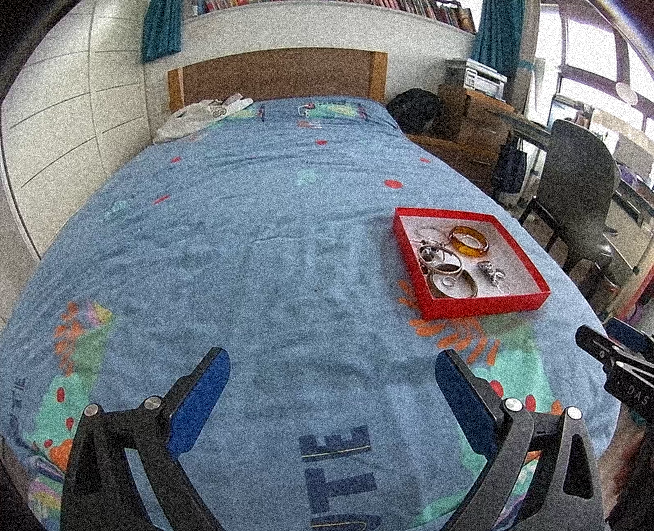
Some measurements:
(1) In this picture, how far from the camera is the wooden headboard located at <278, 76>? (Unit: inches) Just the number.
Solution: 49
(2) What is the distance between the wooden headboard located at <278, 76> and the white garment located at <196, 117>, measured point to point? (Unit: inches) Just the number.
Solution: 25
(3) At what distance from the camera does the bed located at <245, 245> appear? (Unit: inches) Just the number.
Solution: 14
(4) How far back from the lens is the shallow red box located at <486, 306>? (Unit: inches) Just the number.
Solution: 10
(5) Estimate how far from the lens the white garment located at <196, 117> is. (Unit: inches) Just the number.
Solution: 41
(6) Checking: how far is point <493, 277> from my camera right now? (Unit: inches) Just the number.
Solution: 13
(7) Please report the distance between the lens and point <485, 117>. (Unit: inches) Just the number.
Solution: 47
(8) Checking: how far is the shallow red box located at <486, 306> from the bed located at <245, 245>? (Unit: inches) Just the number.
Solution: 13
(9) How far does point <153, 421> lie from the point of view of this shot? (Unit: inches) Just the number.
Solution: 2
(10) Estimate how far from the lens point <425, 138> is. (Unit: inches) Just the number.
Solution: 54
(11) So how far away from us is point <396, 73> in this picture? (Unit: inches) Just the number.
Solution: 52
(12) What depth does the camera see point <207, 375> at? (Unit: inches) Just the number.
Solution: 3
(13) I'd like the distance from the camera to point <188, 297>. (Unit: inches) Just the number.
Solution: 11
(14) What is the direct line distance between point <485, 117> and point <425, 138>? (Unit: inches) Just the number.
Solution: 19
